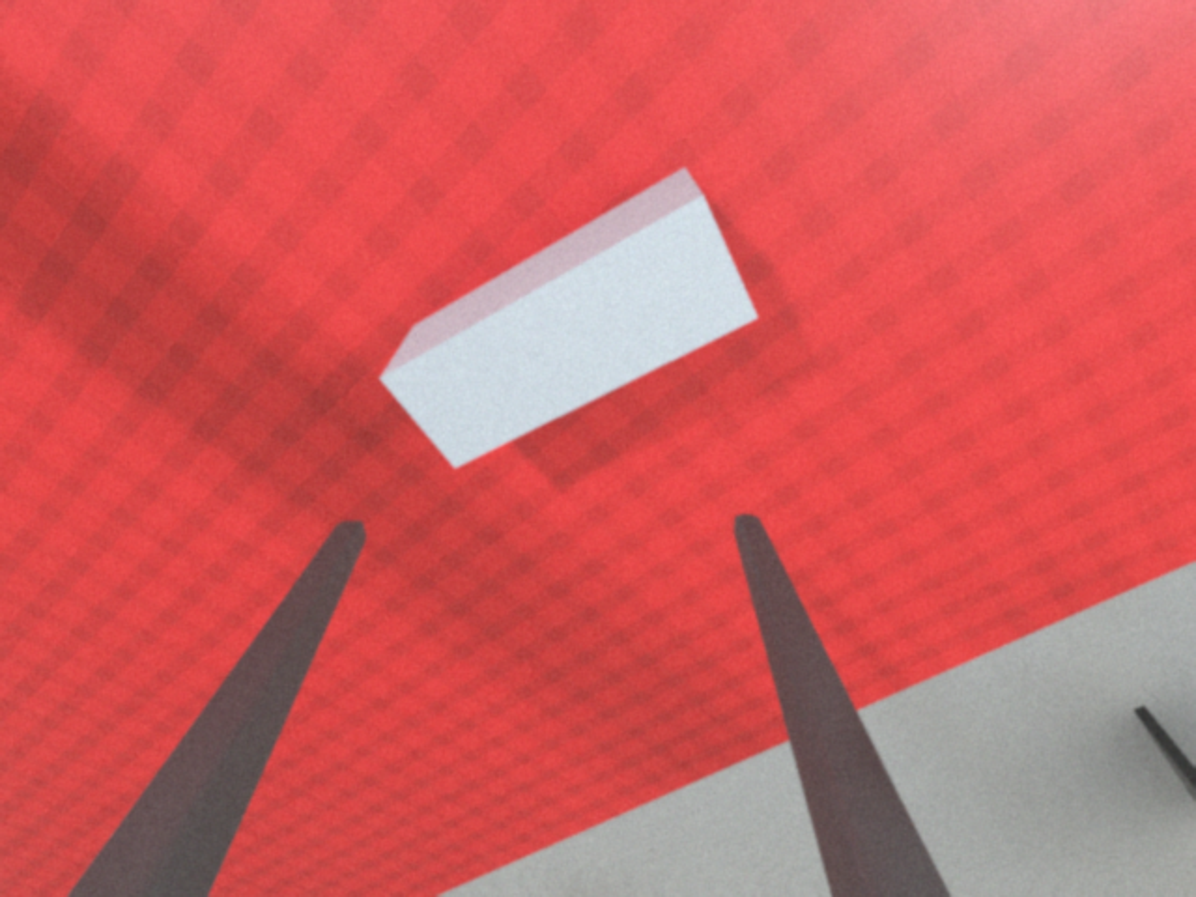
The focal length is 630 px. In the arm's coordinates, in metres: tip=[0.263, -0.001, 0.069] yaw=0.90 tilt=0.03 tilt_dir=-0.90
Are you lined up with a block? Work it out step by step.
Block: at (572, 322)
Going straight down, the gripper lands at: (573, 298)
Error right in the picture: about -0.001 m
Error up in the picture: about -0.008 m
Picture right, in the arm's axes = (cos(yaw), sin(yaw)) = (cos(0.90), sin(0.90)) = (0.622, 0.783)
Picture up, in the arm's axes = (-sin(yaw), cos(yaw)) = (-0.783, 0.622)
Move = error right * picture right + error up * picture up = -0.001 * (0.622, 0.783) + (-0.008) * (-0.783, 0.622) = (0.006, -0.006) m
Target = tip + move = (0.263, -0.001) + (0.006, -0.006) = (0.269, -0.007) m
Length of the move = sqrt(0.006^2 + (-0.006)^2) = 0.008 m
Lined up (within 0.02 m)? 0.008 < 0.02, so yes
